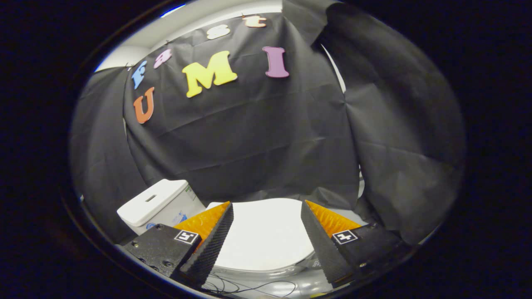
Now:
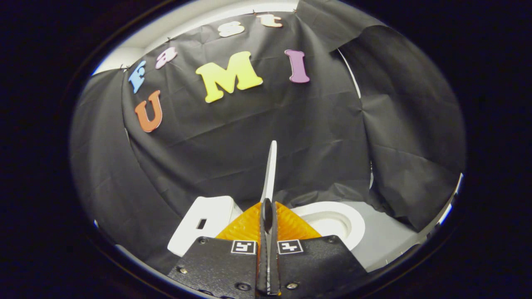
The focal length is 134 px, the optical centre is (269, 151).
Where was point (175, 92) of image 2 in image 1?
[166, 88]
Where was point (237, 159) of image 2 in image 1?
[213, 153]
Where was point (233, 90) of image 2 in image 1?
[210, 85]
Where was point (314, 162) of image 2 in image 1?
[293, 162]
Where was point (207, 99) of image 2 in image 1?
[188, 94]
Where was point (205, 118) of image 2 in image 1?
[186, 112]
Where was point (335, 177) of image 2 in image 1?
[319, 180]
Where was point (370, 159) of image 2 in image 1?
[359, 161]
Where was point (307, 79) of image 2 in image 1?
[286, 73]
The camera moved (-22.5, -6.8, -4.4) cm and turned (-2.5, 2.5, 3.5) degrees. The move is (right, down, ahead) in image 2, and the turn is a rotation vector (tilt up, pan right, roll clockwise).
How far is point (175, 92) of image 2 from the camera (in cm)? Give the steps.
In image 1: (166, 88)
Lens distortion: too large to triangulate
Depth by eye: about 68.6 cm
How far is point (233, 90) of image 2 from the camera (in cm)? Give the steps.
In image 1: (210, 85)
Lens distortion: too large to triangulate
Depth by eye: about 75.6 cm
